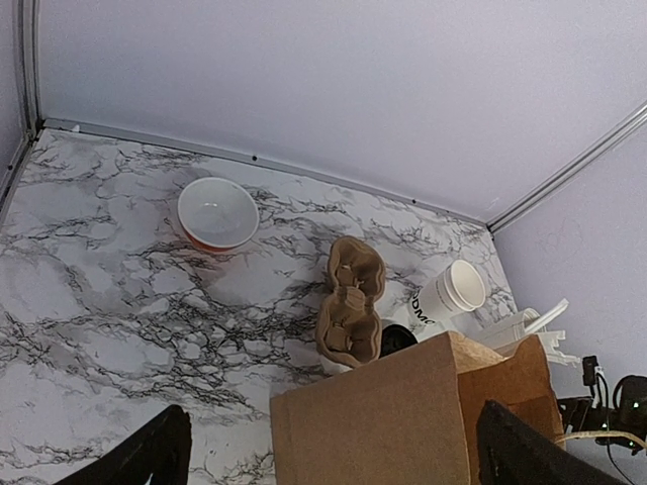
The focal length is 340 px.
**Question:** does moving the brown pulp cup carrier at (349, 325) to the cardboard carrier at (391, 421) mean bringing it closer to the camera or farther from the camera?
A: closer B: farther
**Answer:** A

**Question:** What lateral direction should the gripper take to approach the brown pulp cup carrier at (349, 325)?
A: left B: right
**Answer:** B

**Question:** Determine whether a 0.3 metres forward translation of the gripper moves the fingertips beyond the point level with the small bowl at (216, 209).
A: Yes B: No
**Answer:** B

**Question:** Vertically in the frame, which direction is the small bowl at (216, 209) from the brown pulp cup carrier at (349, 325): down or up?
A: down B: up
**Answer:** B

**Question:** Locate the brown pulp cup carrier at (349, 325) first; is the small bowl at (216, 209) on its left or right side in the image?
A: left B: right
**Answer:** A

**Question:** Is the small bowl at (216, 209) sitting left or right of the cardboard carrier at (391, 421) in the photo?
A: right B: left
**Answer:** B

